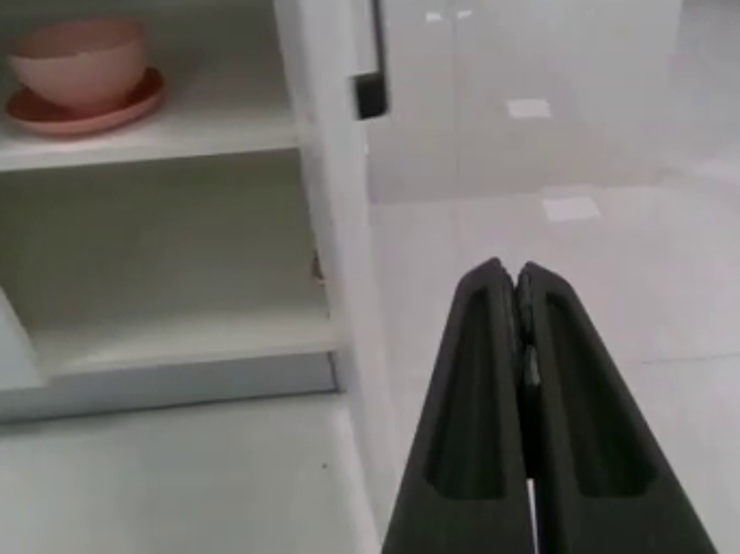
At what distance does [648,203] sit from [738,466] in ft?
1.959

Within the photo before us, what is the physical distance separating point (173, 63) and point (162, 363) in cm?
38.4

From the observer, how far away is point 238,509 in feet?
2.883

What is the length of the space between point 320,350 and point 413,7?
2.104 ft

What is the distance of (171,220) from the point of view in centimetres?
114.4

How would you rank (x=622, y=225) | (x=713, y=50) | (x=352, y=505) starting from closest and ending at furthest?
(x=352, y=505) < (x=622, y=225) < (x=713, y=50)

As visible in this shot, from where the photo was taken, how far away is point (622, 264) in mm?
1159

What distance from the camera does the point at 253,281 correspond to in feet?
3.356

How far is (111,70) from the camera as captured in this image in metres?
0.789

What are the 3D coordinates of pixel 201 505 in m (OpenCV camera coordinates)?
(-0.205, 0.285, 0.892)

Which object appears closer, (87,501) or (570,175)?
(87,501)

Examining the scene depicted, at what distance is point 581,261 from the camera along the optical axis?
1177 millimetres

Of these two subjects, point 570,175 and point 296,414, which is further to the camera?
point 570,175

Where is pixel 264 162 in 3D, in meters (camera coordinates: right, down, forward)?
(-0.173, -0.189, 1.225)

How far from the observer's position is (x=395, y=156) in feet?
4.469

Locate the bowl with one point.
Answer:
(76, 59)

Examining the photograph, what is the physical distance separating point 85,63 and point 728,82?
57.96 inches

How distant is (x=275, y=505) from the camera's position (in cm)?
87.7
